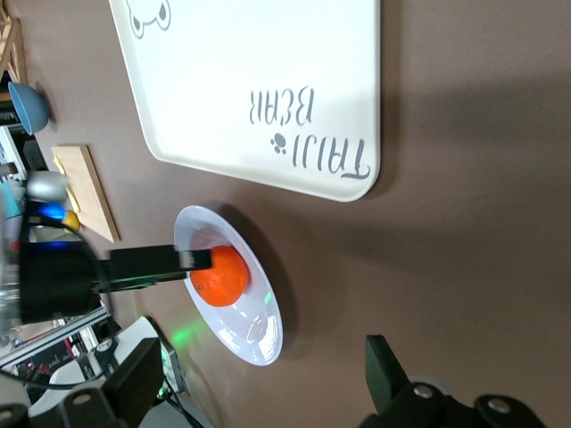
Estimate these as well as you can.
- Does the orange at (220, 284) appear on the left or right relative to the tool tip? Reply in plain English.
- To line up with the orange at (220, 284), the gripper must shift left.
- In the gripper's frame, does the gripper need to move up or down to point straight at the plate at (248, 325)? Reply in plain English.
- To aim directly at the plate at (248, 325), the end effector must shift, in its own frame, down.
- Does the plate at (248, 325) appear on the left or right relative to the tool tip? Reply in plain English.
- To line up with the plate at (248, 325), the gripper must shift left.
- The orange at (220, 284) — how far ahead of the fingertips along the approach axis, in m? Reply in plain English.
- The orange at (220, 284) lies ahead of the gripper tips, along the gripper axis, by 0.237 m.
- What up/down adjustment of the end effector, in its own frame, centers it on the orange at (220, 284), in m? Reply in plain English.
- For the arm to point straight at the orange at (220, 284), its up/down shift in gripper coordinates is 0.049 m down.
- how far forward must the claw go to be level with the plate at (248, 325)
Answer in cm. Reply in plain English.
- Measured along the approach axis, the fingertips are short of the plate at (248, 325) by 28.1 cm.
